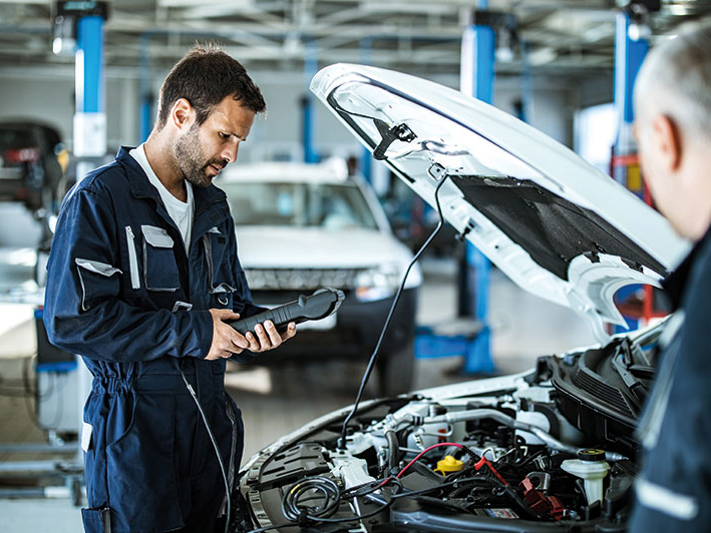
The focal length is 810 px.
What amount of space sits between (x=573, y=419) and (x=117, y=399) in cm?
120

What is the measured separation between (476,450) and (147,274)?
40.3 inches

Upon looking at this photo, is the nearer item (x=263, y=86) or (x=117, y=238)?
(x=117, y=238)

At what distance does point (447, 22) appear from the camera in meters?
14.2

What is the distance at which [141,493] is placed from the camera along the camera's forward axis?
187 centimetres

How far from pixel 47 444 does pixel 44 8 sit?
1003cm

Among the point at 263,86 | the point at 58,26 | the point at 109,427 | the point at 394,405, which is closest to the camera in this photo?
the point at 109,427

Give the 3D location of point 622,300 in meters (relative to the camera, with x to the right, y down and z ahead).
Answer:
(2.21, 0.28, 6.67)

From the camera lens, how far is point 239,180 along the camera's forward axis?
6499 mm

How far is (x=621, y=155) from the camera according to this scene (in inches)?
230

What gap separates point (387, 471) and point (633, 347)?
101 centimetres

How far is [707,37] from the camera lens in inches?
40.9

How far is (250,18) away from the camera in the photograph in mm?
13708

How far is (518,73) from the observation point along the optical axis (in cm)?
1975

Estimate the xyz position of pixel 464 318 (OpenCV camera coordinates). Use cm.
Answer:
(93, 44, 688)

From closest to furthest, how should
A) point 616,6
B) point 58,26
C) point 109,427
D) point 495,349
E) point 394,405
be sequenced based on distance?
1. point 109,427
2. point 394,405
3. point 58,26
4. point 495,349
5. point 616,6

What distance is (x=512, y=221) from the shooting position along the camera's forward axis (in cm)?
227

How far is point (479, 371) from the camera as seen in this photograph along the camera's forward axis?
6.55m

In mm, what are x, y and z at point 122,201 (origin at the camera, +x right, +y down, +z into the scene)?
(-555, -154, 1931)

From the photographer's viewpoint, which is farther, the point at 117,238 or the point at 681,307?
the point at 117,238

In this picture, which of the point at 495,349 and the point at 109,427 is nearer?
the point at 109,427

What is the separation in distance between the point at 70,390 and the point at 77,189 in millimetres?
2834

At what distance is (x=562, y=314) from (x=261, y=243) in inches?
217
